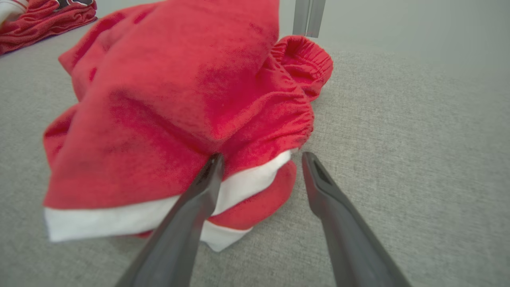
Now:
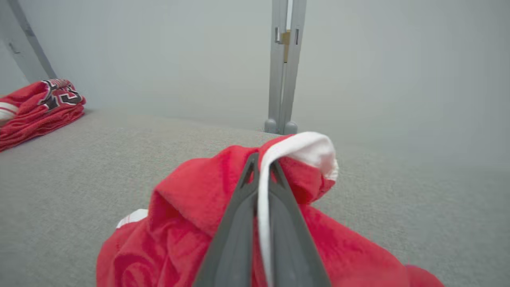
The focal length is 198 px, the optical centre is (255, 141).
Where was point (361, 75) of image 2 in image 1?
out of view
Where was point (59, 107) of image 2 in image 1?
[70, 5]
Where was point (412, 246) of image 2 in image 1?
[465, 119]
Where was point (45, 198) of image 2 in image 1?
[67, 77]
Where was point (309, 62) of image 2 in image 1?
out of view
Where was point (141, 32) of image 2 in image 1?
out of view
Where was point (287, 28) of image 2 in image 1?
out of view
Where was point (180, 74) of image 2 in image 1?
out of view
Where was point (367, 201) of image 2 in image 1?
[415, 82]
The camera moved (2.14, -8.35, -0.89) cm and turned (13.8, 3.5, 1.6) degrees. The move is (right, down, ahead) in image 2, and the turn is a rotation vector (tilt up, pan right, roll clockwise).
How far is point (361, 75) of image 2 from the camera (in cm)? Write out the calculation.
Same point in image 1: out of view, so can't triangulate
Depth ≈ 50.4 cm
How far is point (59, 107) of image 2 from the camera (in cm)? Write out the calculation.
Same point in image 1: (70, 5)
Lens distortion: too large to triangulate
Depth ≈ 36.8 cm
